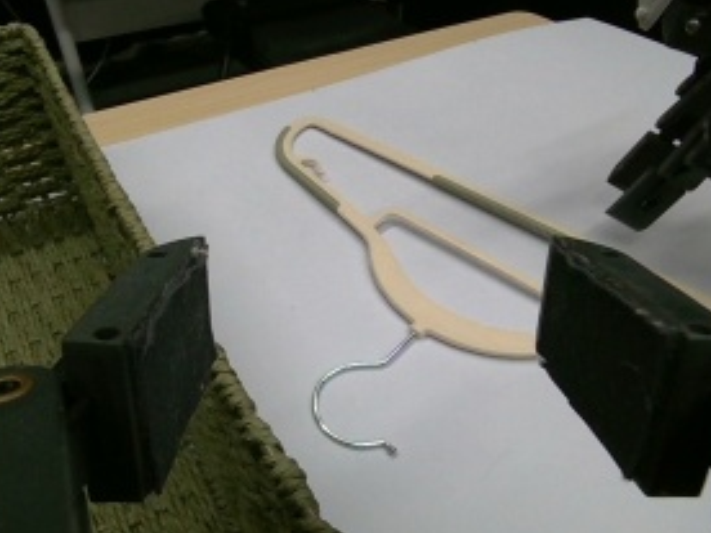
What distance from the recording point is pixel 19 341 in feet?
0.94

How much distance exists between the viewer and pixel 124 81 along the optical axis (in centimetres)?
196.6

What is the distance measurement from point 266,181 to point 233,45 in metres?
0.95

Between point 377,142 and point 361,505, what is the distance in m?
0.29

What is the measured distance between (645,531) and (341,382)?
14.9 centimetres

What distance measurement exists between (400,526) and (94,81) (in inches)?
82.69

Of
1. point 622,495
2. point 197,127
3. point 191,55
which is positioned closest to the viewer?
point 622,495

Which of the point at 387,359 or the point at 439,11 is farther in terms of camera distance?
the point at 439,11

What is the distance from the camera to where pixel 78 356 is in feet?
0.23

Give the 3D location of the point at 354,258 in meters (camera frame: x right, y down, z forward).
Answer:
(-0.001, -0.005, 0.353)

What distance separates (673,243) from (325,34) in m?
1.00

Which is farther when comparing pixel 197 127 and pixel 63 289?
pixel 197 127

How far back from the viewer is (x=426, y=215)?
38.9cm

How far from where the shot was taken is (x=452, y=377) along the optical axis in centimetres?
29.0

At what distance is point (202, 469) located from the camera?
23.9 cm

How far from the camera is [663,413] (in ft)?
0.25

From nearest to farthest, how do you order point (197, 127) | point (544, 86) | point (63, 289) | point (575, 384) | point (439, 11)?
point (575, 384)
point (63, 289)
point (197, 127)
point (544, 86)
point (439, 11)

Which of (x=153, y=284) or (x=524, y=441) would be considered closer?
(x=153, y=284)

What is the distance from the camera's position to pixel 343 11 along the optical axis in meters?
1.31

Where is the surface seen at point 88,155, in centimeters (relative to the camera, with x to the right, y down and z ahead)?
(-10.4, -4.3, 21.5)

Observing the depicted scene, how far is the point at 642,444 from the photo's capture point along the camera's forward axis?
78 mm

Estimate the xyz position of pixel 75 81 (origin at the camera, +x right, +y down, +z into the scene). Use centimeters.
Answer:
(-90.4, -60.0, 179.3)
